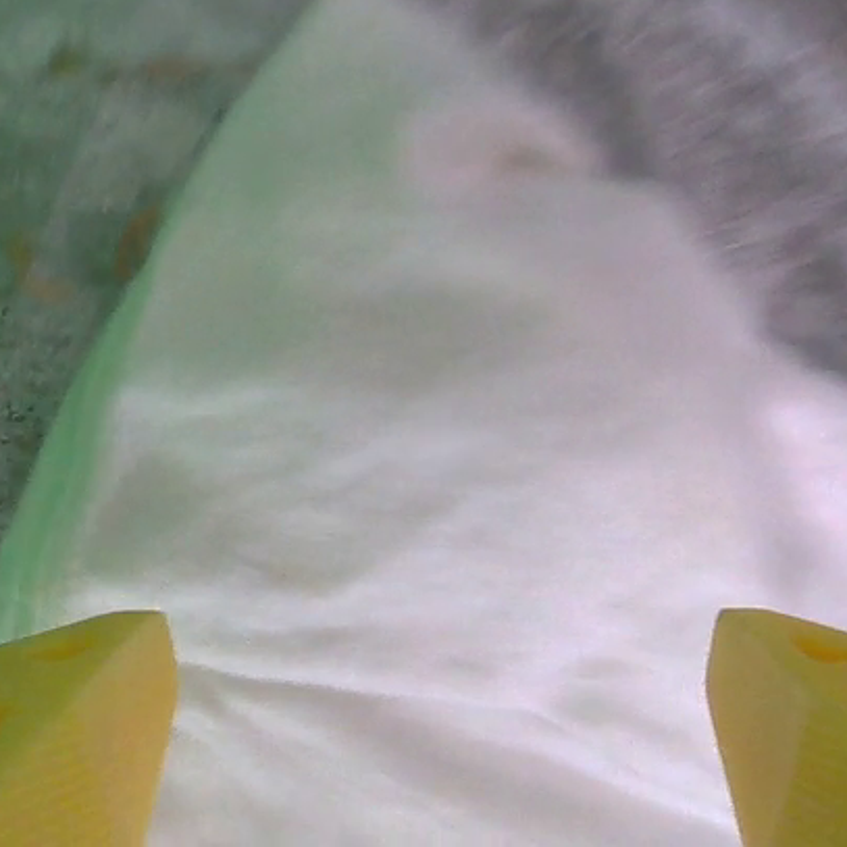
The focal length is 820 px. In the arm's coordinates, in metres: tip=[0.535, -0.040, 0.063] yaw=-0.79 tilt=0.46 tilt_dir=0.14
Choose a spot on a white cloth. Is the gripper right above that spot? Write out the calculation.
White cloth: at (448, 460)
Going straight down, the gripper lands at: (375, 556)
Gap right in the image ≈ 0.013 m
Gap up in the image ≈ 0.014 m
Image right, in the arm's axes = (cos(yaw), sin(yaw)) = (cos(-0.79), sin(-0.79)) = (0.704, -0.710)
Image up, in the arm's axes = (-sin(yaw), cos(yaw)) = (0.710, 0.704)
Move = gap right × image right + gap up × image up = 0.013 × (0.704, -0.710) + 0.014 × (0.710, 0.704) = (0.019, 0.001) m
Goal = tip + move = (0.535, -0.040) + (0.019, 0.001) = (0.554, -0.039) m
Length of the move = √(0.019² + 0.001²) = 0.019 m
Lined up (within 0.02 m)? 0.019 < 0.02, so yes
